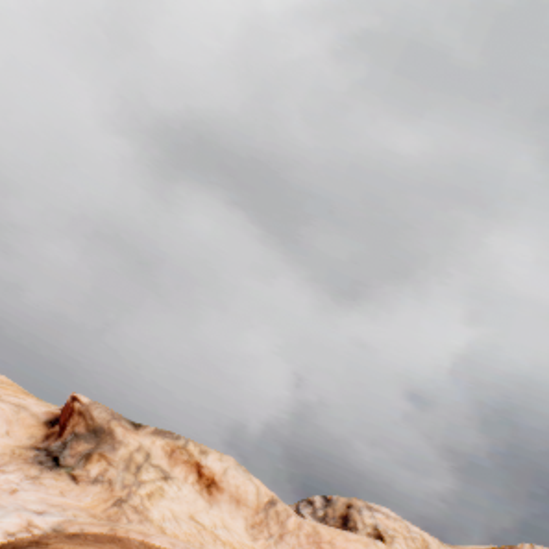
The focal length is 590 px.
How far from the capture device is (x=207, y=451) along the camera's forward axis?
38093 mm

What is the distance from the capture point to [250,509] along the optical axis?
122 ft

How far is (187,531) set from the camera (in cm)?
3046

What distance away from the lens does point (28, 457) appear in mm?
33400

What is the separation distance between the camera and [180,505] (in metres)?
33.9

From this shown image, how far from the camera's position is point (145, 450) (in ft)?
121

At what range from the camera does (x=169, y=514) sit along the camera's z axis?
31532mm

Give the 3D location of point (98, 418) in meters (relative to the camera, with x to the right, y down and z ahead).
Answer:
(-11.81, 9.72, 37.13)

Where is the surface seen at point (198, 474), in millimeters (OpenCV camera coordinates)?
(-5126, 12987, 36978)

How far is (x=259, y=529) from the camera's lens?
121 feet

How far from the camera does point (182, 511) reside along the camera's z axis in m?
33.3

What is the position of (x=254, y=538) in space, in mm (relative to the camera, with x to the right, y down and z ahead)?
(-1549, 16443, 35900)
